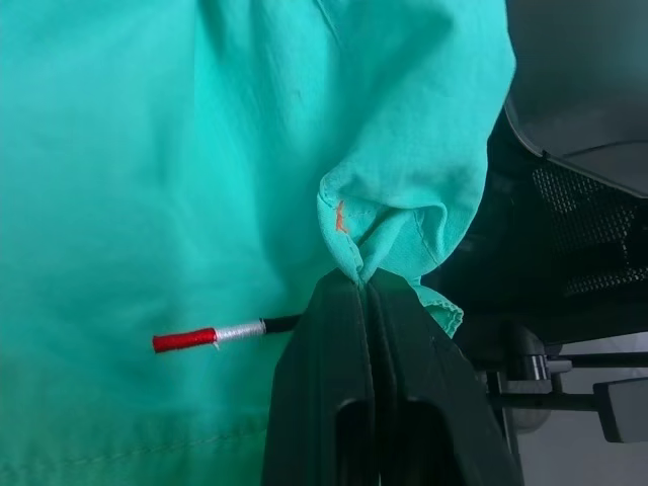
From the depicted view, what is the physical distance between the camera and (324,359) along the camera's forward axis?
2.58 inches

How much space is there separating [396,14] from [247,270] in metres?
0.070

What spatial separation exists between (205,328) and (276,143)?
1.94 inches

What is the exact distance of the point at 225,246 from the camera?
102 millimetres

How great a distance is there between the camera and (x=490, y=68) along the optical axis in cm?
8.9

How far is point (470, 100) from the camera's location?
0.090m

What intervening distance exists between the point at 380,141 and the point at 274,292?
0.046 meters

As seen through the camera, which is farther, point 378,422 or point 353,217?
point 353,217

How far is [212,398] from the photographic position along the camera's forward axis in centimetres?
9.3

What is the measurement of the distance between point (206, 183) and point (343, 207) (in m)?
0.036

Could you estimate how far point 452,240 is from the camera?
10.5cm

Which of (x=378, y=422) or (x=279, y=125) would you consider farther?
(x=279, y=125)

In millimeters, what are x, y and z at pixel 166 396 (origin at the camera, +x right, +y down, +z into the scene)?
(-36, 34, 90)

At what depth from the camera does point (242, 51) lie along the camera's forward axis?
0.331 ft

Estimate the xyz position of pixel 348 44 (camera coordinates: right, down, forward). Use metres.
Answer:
(0.006, -0.050, 0.099)

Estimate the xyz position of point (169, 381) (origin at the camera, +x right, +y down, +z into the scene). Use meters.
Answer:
(-0.035, 0.031, 0.090)

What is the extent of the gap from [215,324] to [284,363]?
0.033m

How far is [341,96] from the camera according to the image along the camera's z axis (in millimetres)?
101

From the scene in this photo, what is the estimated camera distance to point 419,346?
0.068 metres

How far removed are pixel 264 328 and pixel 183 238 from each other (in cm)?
3.0

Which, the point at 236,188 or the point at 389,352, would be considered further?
the point at 236,188
